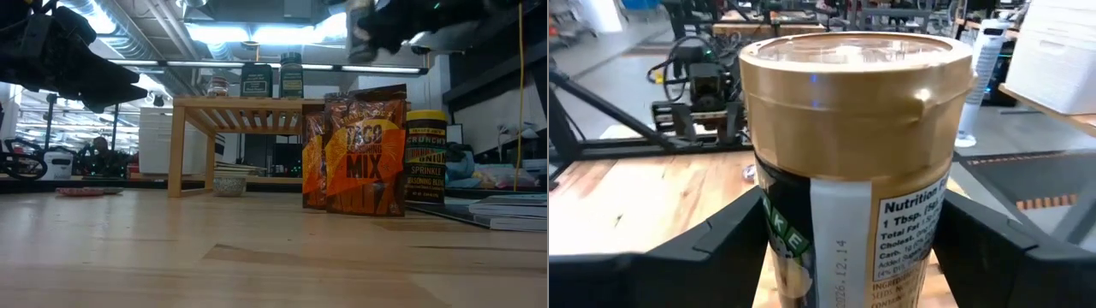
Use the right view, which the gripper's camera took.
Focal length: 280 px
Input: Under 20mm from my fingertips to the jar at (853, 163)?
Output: no
